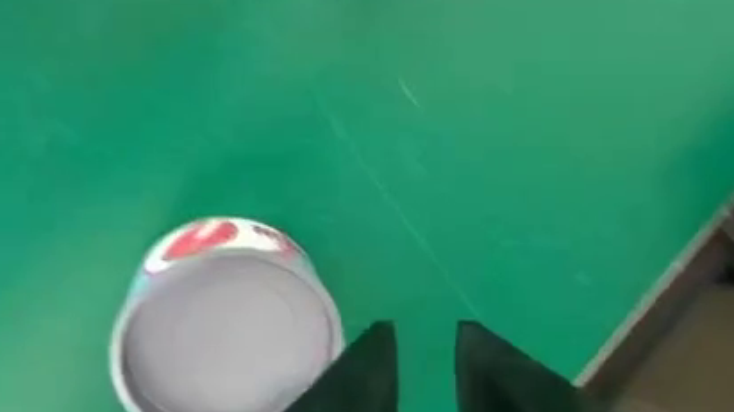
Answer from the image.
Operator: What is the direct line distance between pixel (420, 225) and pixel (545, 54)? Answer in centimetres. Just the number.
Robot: 7.0
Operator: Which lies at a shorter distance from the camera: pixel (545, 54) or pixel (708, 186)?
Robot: pixel (545, 54)
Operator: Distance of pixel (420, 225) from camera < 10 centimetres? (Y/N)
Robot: N
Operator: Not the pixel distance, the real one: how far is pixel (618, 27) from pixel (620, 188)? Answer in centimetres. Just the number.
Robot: 5.7
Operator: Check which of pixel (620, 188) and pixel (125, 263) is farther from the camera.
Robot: pixel (620, 188)
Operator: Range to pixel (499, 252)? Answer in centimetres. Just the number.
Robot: 21.2
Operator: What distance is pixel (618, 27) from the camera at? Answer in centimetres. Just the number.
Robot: 19.7
